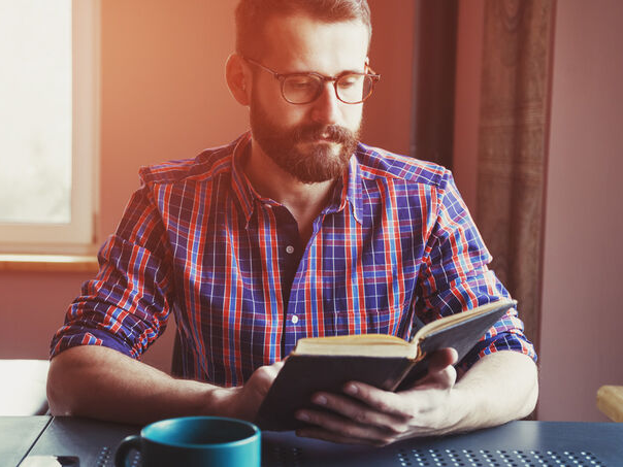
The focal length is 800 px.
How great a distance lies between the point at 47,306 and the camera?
322 cm

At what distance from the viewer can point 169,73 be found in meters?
3.21

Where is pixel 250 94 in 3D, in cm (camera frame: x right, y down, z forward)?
(-12, -27, 154)

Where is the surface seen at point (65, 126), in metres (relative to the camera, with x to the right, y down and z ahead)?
(-1.03, -0.45, 3.35)

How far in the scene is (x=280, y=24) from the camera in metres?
1.43

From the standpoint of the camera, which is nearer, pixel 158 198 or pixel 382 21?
pixel 158 198

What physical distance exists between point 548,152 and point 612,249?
0.26 metres

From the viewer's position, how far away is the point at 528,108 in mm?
1970

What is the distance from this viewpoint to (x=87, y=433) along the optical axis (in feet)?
3.28

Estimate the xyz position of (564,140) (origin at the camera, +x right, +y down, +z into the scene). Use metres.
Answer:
(0.57, -0.21, 1.81)

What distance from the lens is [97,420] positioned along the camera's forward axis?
42.2 inches

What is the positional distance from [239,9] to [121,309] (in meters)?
0.62

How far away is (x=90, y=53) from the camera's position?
329 centimetres

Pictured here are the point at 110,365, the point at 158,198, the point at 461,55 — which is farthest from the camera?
the point at 461,55

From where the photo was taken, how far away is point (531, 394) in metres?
1.23

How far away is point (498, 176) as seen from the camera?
2194mm

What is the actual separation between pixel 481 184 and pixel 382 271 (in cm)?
100

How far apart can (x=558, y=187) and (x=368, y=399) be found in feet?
3.48

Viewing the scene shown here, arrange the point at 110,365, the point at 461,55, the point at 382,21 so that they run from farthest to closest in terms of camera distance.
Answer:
1. the point at 382,21
2. the point at 461,55
3. the point at 110,365

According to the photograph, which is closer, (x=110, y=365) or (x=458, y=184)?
(x=110, y=365)

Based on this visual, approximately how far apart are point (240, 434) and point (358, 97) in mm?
835

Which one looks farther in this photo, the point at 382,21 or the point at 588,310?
the point at 382,21

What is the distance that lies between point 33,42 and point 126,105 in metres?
0.50
